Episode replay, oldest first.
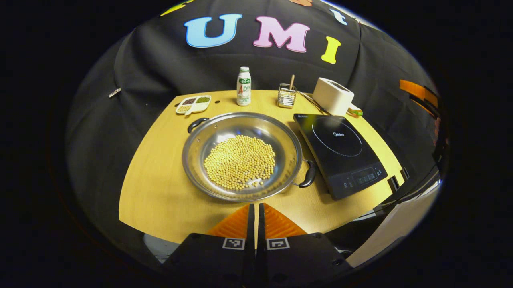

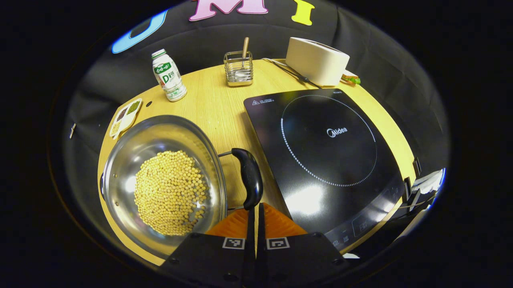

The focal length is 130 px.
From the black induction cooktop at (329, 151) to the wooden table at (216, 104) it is 27.6 cm.
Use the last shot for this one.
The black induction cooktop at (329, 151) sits 16.9 cm from the camera.
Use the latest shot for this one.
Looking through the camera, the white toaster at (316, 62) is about 25.9 cm away.
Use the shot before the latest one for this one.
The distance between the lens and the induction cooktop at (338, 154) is 31.2 cm.
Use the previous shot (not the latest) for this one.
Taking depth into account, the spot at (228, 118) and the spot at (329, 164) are 31.1 cm apart.
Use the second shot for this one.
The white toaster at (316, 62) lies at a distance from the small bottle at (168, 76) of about 40.7 cm.
